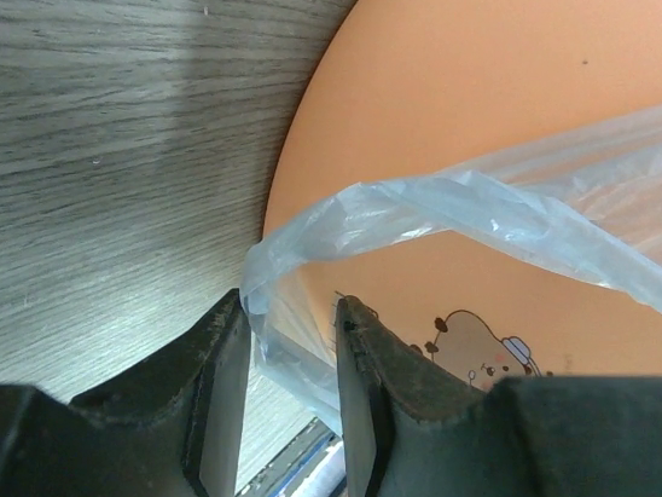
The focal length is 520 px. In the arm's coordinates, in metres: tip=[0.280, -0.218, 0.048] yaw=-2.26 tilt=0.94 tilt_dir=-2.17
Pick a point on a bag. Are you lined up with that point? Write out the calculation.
Bag: pixel (650, 204)
Spot straight below the gripper: (275, 291)
Offset right in the picture ≈ 0.043 m
Offset up in the picture ≈ 0.042 m
Picture right, in the arm's axes = (cos(yaw), sin(yaw)) = (cos(-2.26), sin(-2.26)) = (-0.636, -0.772)
Picture up, in the arm's axes = (-sin(yaw), cos(yaw)) = (0.772, -0.636)
Move = offset right × picture right + offset up × picture up = 0.043 × (-0.636, -0.772) + 0.042 × (0.772, -0.636) = (0.005, -0.060) m
New position = tip + move = (0.280, -0.218) + (0.005, -0.060) = (0.285, -0.278) m
Distance to move = √(0.005² + (-0.060)²) = 0.060 m
Lined up (within 0.02 m)? 0.060 ≥ 0.02, so no
